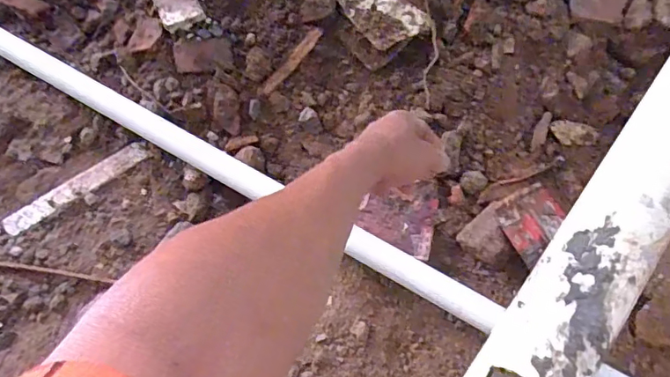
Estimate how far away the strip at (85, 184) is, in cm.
63.0
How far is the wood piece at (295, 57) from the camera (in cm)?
64.8
